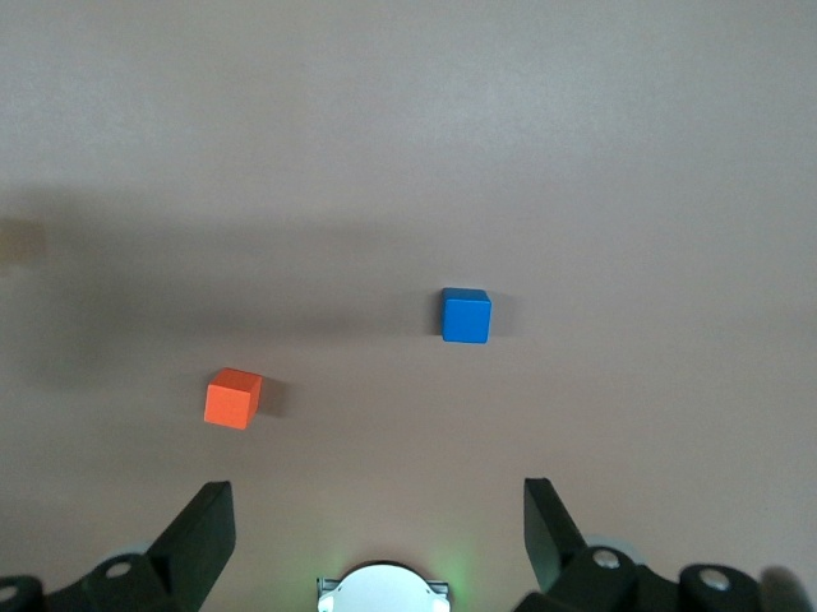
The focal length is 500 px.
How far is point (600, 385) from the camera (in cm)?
60.8
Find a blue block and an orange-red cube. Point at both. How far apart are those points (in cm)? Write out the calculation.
Blue block: at (466, 315), depth ≈ 53.3 cm
Orange-red cube: at (232, 399), depth ≈ 56.6 cm
Difference in the image plane ≈ 28.2 cm
Depth difference = 56.6 - 53.3 = 3.3 cm
Total distance = √(difference in the image plane² + depth difference²) = √(28.2² + 3.3²) = 28.4 cm
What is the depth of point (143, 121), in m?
0.52
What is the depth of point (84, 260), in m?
0.57
